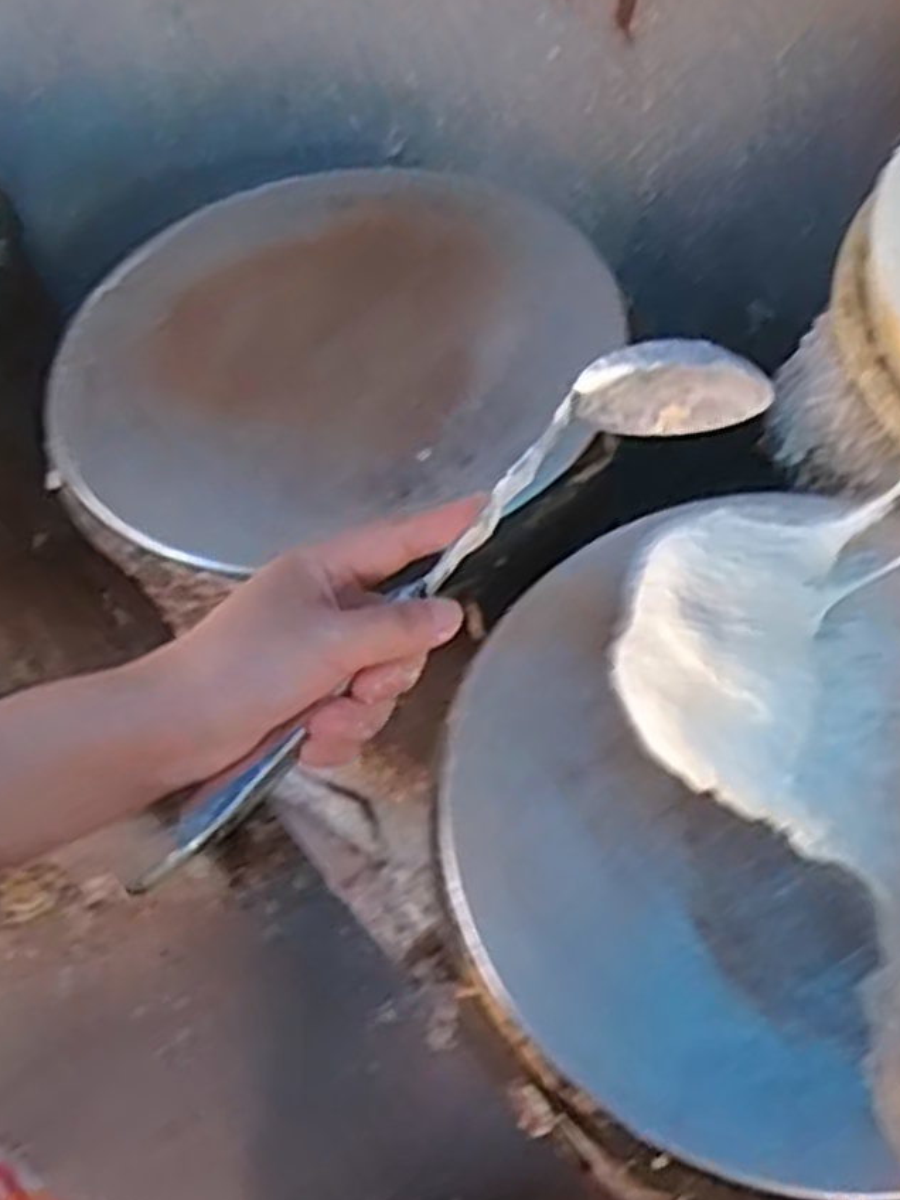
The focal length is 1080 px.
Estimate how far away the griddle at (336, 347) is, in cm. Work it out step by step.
Opposite edges: (48, 465), (605, 262)
Physical span ~ 39.1 cm
Span in the image = sqrt((605 - 48)**2 + (465 - 262)**2) = 593 px
Distance = focal length * physical span / span in the image = 1080 * 39.1 / 593 = 71.2 cm
